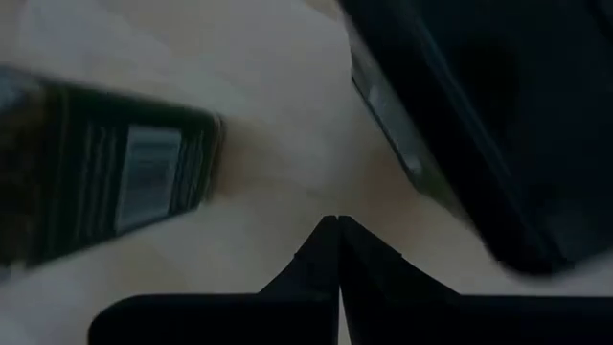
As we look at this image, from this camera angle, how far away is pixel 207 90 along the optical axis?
0.438 feet

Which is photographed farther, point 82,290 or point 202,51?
point 82,290

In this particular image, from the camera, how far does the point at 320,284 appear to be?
60mm

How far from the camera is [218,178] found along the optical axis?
137 mm

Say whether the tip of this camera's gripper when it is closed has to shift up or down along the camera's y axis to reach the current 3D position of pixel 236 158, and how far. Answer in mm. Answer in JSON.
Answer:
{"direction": "up", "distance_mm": 25}

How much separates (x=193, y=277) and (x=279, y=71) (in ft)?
0.331

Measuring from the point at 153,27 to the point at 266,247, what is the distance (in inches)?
4.28

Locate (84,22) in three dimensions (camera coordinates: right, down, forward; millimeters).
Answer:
(-103, -69, 142)

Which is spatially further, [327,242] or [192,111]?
[192,111]

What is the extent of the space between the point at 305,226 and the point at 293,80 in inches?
2.37

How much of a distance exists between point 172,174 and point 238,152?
0.035 m

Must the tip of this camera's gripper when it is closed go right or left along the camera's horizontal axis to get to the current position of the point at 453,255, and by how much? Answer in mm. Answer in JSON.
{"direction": "right", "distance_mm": 46}

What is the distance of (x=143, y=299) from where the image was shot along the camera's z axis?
0.115ft

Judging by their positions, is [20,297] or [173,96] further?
[20,297]

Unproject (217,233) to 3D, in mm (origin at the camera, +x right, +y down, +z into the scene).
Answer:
(-41, 27, 140)

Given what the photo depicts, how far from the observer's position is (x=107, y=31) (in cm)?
14.0

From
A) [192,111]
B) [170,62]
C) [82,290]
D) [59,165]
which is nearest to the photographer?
[59,165]

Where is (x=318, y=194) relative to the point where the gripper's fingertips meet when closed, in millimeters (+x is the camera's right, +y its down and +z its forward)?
(-6, -10, 20)

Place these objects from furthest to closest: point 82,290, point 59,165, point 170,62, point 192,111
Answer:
point 82,290 > point 170,62 > point 192,111 > point 59,165

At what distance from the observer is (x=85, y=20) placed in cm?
14.1

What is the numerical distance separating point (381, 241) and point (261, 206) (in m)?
0.066

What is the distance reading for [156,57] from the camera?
137 mm

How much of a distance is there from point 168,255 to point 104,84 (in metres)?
0.085

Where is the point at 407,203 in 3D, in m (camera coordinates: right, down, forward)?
(0.039, 0.012, 0.122)

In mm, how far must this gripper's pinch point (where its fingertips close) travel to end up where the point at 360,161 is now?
29

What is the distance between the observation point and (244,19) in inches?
5.00

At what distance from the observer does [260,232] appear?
136 mm
